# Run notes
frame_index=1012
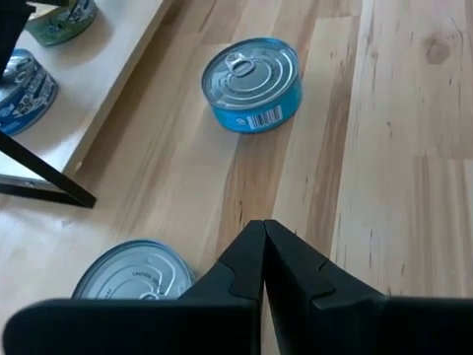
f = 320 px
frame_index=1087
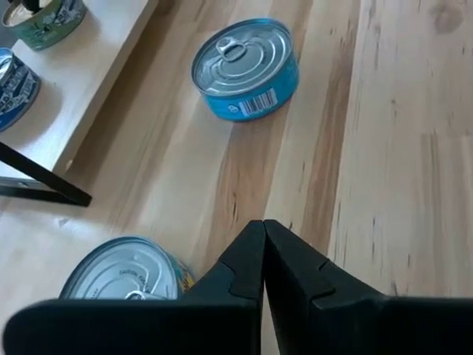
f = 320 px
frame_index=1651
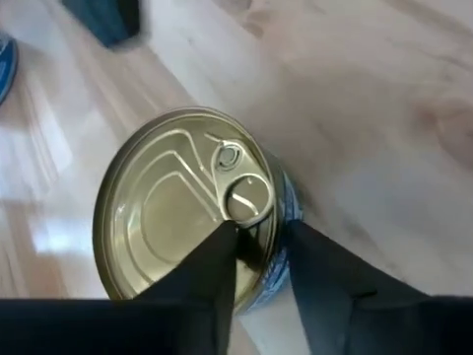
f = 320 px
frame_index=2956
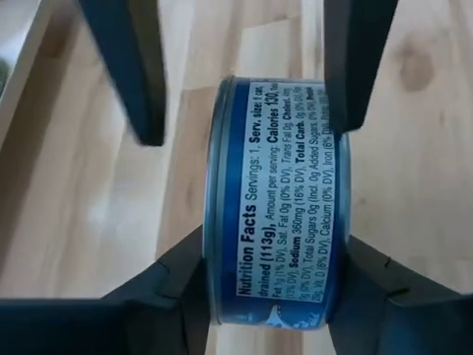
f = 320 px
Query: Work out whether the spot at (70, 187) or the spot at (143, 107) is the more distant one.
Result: The spot at (70, 187)
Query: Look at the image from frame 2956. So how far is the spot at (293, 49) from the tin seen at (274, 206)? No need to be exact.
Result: Approx. 175 mm
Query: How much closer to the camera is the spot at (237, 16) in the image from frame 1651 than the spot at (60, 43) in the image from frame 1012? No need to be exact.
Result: 191 mm
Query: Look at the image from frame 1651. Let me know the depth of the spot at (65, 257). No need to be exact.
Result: Approx. 193 mm
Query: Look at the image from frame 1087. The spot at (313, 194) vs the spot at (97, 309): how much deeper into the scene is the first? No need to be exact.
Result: Approx. 174 mm
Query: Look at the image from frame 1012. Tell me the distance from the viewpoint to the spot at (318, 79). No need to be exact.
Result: Approx. 287 mm
